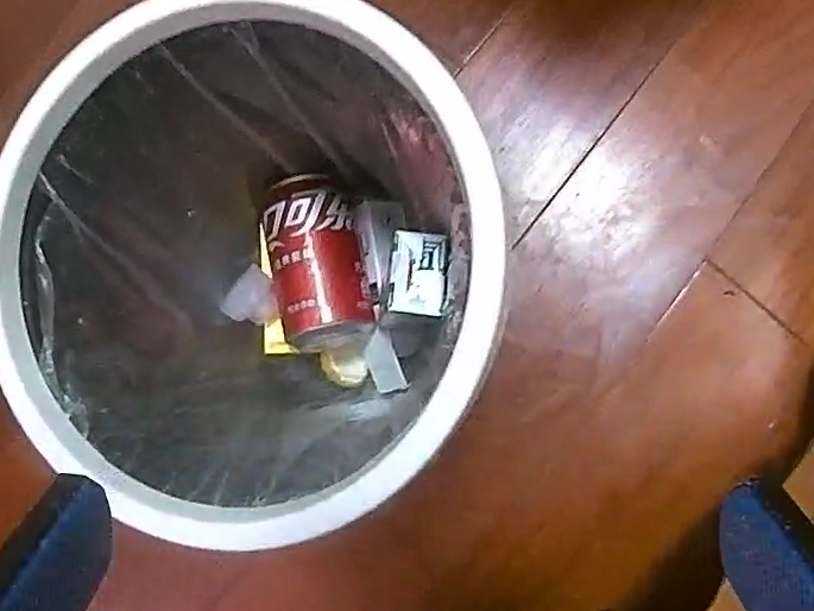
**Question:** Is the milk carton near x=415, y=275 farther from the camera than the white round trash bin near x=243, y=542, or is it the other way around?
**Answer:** milk carton

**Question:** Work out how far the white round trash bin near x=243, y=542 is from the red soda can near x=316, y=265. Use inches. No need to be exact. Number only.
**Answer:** 9

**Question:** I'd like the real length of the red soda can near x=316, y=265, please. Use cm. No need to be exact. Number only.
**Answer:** 11

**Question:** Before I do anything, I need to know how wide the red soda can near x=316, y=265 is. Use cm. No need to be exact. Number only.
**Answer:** 6

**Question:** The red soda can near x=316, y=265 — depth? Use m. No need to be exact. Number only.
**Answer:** 0.46

